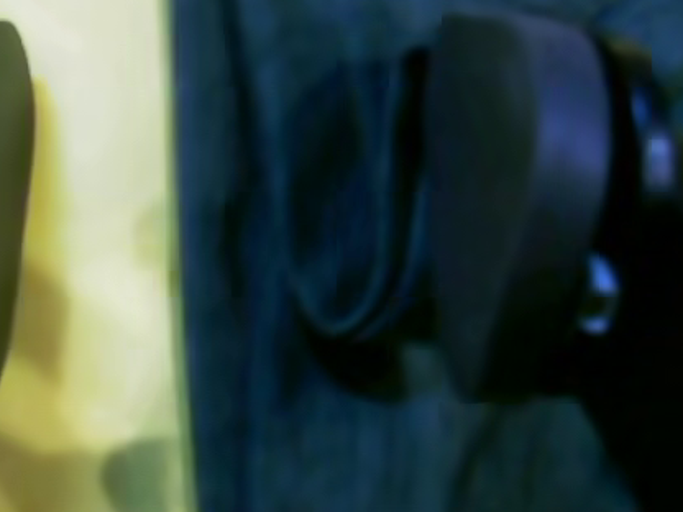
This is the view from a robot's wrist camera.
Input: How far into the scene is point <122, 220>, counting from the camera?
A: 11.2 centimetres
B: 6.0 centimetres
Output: A
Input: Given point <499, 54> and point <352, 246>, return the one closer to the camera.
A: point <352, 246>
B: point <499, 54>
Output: B
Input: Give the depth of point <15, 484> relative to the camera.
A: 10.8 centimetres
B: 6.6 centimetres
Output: A
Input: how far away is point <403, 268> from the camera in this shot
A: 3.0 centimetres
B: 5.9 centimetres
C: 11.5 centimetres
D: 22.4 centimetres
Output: C
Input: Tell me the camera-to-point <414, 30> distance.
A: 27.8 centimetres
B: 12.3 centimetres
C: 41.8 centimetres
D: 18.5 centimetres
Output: B
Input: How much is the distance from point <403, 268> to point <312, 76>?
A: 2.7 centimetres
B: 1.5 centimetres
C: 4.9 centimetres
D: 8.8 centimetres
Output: A
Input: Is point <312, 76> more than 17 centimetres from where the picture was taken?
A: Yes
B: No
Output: B
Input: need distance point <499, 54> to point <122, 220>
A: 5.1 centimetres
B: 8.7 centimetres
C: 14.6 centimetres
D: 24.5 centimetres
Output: A
